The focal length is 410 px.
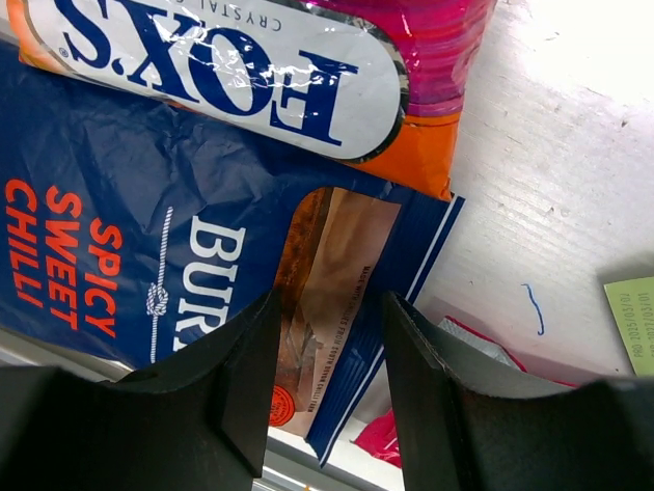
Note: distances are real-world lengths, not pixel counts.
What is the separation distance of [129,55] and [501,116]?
0.102 metres

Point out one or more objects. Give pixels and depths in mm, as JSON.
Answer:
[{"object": "pale green packet", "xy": [632, 318], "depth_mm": 131}]

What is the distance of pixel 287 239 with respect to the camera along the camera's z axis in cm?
13.9

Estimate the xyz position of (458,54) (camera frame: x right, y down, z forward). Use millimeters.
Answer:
(29, -42, 89)

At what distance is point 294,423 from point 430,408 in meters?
0.121

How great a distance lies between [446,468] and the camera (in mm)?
67

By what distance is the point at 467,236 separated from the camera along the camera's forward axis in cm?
13.8

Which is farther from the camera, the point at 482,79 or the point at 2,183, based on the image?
the point at 2,183

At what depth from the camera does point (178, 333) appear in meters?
0.159

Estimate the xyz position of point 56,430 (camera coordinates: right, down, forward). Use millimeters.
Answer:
(-24, 16, 36)

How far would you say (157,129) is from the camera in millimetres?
134

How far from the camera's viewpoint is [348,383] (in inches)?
6.41

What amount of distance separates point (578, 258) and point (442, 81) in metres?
0.082

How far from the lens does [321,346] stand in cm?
15.8

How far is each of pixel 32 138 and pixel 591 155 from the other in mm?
179

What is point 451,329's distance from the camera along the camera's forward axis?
0.151 metres

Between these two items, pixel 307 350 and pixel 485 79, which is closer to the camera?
pixel 485 79

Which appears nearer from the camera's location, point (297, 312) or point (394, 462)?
point (297, 312)
